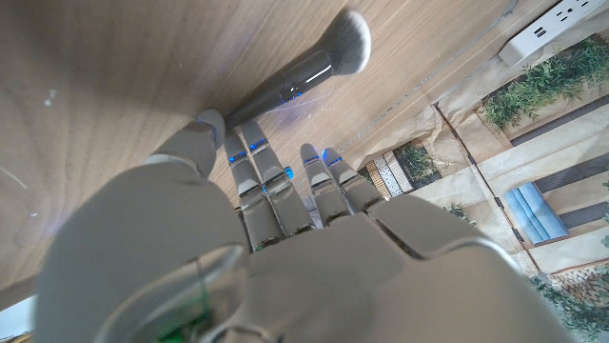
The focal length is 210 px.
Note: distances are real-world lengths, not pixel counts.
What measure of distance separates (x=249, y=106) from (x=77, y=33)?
3.17 inches

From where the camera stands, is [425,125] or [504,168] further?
[425,125]

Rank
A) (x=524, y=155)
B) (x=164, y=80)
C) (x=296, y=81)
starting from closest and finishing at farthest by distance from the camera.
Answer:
1. (x=164, y=80)
2. (x=296, y=81)
3. (x=524, y=155)

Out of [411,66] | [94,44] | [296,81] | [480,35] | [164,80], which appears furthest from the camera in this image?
[480,35]

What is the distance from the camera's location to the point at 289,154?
292 millimetres

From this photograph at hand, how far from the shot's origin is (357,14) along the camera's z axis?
13.2cm

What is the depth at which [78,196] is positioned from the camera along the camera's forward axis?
13.6cm

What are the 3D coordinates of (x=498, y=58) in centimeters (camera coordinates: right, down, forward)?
(46.8, -25.5, 50.3)

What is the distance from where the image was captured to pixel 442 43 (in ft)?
0.85

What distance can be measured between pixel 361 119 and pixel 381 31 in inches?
6.90

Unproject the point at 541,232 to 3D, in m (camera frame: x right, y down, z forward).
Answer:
(0.541, 0.114, 0.476)

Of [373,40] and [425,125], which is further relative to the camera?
[425,125]

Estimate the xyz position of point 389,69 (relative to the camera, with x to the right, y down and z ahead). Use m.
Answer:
(0.099, -0.109, 0.235)

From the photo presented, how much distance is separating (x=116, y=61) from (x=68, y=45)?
0.01 meters

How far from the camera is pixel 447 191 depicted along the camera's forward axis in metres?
0.56

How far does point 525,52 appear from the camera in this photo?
17.16 inches

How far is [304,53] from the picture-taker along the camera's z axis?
5.43 inches

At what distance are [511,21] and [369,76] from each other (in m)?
0.32

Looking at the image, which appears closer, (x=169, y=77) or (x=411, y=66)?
(x=169, y=77)

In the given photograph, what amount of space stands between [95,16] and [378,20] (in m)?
0.16

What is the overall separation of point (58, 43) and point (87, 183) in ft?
0.29

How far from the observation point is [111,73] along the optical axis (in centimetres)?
8.7

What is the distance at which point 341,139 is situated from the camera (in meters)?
0.37
